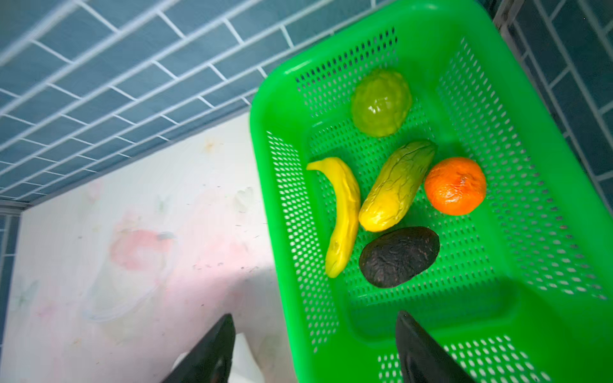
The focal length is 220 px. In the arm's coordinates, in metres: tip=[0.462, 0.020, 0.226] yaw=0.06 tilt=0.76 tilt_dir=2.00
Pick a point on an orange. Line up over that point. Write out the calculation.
Orange: at (454, 185)
Where the gripper would land: (360, 276)
Gap right in the image ≈ 0.110 m
Gap up in the image ≈ 0.096 m
Image right, in the arm's axes = (cos(yaw), sin(yaw)) = (cos(0.06), sin(0.06)) = (0.998, 0.060)
Image up, in the arm's axes = (-sin(yaw), cos(yaw)) = (-0.060, 0.998)
Move = gap right × image right + gap up × image up = 0.110 × (0.998, 0.060) + 0.096 × (-0.060, 0.998) = (0.104, 0.102) m
Goal = tip + move = (0.462, 0.020) + (0.104, 0.102) = (0.566, 0.122) m
Distance to move = √(0.104² + 0.102²) = 0.146 m
Lined up already (within 0.02 m)? 0.146 ≥ 0.02, so no
